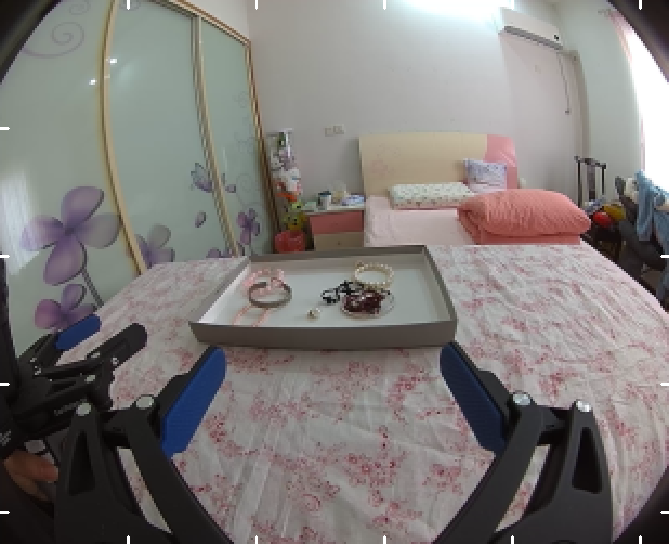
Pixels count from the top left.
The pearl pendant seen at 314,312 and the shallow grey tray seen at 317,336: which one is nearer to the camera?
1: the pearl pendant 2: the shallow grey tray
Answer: 2: the shallow grey tray
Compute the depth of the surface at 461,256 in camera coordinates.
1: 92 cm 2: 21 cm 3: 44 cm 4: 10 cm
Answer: 3: 44 cm
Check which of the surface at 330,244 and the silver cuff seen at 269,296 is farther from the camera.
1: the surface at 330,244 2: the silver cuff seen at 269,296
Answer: 1: the surface at 330,244
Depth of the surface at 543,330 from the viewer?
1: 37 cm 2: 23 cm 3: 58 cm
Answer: 2: 23 cm
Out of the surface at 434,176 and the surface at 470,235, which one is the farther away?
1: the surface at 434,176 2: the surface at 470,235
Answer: 1: the surface at 434,176
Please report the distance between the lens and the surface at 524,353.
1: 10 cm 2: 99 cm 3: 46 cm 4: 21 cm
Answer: 4: 21 cm
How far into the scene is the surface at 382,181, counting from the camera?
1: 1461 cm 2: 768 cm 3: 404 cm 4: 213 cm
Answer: 4: 213 cm
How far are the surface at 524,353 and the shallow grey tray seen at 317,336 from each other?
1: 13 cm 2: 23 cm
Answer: 2: 23 cm
